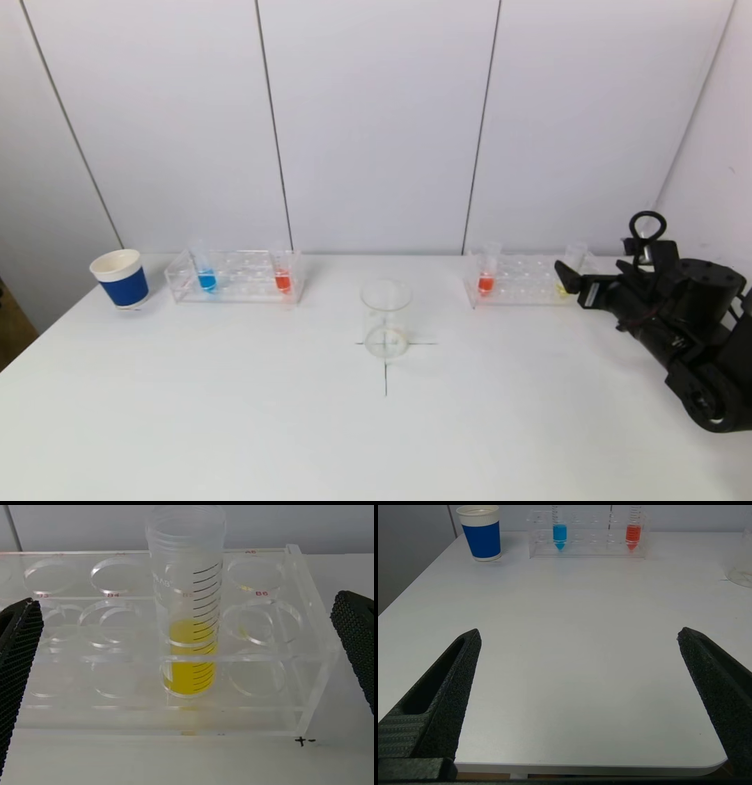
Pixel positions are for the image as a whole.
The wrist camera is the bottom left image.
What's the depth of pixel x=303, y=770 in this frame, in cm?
20.7 cm.
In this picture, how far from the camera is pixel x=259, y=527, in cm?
33.8 cm.
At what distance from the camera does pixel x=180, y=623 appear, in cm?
16.2 cm.
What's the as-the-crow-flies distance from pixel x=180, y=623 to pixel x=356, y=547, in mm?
263 mm.
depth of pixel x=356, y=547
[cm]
35.8 cm.
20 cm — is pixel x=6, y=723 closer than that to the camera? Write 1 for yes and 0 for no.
1
